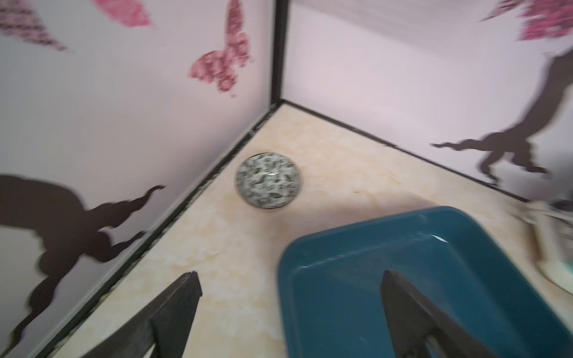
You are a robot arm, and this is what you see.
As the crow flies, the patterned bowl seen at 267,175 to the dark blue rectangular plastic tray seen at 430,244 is 32 cm.
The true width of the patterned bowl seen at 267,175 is 12 cm.
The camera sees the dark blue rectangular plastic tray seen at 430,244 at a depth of 36 cm.
